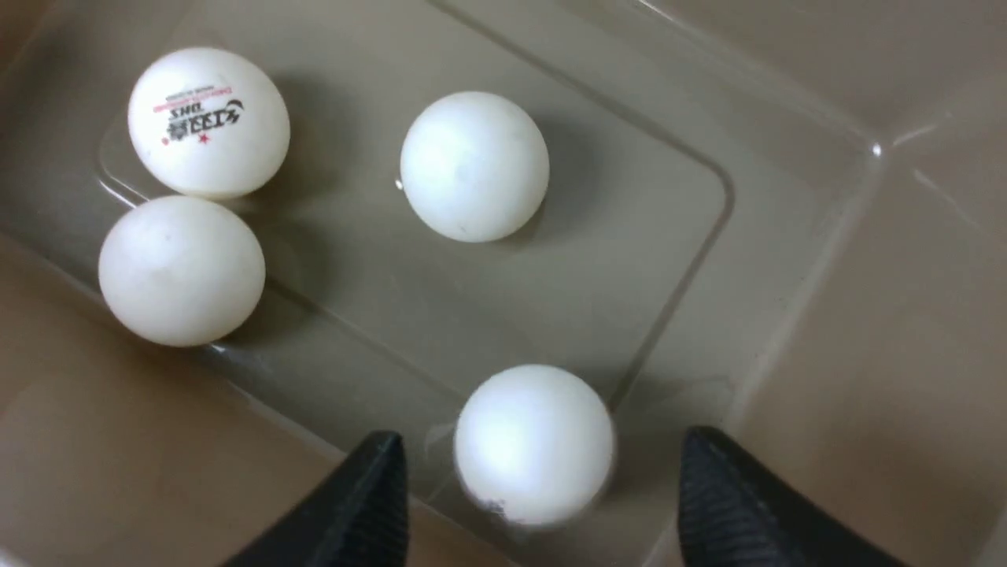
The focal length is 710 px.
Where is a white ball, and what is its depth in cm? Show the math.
Position in the image: (473, 166)
Edge pixels: (474, 92), (474, 242)
Span in pixels = 242 - 92 = 150 px
Physical span ≈ 3.9 cm
Distance = focal length * physical span / span in pixels = 710 * 3.9 / 150 = 18.5 cm
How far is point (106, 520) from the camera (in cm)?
13.0
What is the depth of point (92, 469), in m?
0.141
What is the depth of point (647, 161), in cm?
21.5
